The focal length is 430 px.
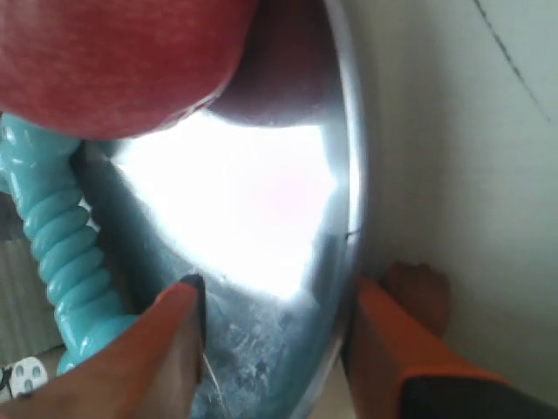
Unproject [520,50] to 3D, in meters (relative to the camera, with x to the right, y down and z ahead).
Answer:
(0.050, -0.029, 0.089)

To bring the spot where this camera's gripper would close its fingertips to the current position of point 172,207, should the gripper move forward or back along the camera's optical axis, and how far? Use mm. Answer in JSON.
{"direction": "forward", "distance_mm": 34}

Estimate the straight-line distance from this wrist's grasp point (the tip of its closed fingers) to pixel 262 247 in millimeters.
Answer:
19

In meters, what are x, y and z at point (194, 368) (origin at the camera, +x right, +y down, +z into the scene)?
(-0.020, 0.043, 0.105)

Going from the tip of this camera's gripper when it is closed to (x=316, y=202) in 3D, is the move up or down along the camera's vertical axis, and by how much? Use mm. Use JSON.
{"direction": "up", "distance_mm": 29}

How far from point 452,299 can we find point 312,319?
39 mm

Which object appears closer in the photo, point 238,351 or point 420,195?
point 420,195

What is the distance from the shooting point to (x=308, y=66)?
0.374 ft

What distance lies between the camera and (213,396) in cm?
14.8

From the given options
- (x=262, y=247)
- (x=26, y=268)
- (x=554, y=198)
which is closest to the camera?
(x=554, y=198)

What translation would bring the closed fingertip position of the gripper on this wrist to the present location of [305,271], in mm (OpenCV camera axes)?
(8, -9, 3)

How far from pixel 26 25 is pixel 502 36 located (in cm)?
9.5

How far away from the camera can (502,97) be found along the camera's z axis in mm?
92

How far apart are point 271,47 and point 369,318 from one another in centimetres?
7.5

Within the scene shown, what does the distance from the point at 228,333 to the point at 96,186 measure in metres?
0.08

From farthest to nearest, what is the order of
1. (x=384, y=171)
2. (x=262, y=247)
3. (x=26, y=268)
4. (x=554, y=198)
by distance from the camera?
(x=26, y=268) > (x=262, y=247) > (x=384, y=171) > (x=554, y=198)

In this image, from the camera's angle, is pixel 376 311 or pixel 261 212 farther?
pixel 261 212

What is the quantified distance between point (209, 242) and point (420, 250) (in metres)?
0.07

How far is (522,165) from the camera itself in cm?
9.2

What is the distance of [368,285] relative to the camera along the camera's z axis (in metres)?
0.11

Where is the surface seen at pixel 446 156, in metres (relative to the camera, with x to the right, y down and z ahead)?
(0.039, -0.008, 0.101)

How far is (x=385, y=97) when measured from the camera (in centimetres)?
10.7

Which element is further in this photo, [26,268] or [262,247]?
[26,268]

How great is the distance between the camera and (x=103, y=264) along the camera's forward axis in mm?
167

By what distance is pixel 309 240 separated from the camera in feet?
0.40

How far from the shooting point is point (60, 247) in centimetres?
15.7
